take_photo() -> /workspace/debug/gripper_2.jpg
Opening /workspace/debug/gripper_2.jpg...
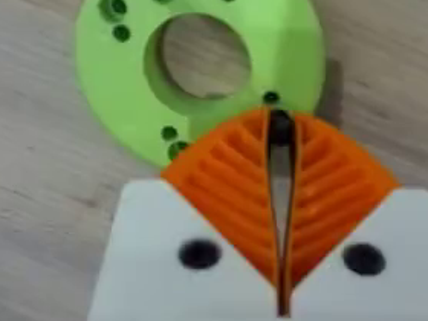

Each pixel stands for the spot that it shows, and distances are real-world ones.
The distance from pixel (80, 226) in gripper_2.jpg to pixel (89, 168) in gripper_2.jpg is 29 millimeters.
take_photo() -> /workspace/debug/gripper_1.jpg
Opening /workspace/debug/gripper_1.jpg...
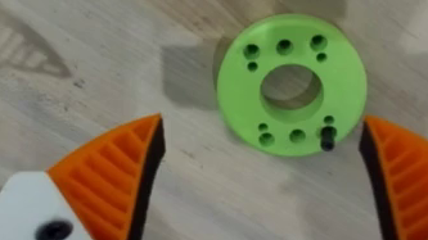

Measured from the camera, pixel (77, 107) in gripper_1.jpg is 315 millimeters away.
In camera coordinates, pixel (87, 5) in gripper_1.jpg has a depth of 282 millimeters.
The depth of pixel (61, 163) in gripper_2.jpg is 244 millimeters.
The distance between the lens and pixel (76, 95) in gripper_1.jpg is 311 millimeters.
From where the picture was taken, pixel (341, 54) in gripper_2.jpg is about 210 millimeters away.
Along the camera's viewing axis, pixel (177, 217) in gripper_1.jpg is 352 millimeters out.
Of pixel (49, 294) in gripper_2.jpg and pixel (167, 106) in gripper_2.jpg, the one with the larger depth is pixel (49, 294) in gripper_2.jpg.
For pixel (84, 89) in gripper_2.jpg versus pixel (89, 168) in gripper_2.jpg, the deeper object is pixel (89, 168) in gripper_2.jpg.
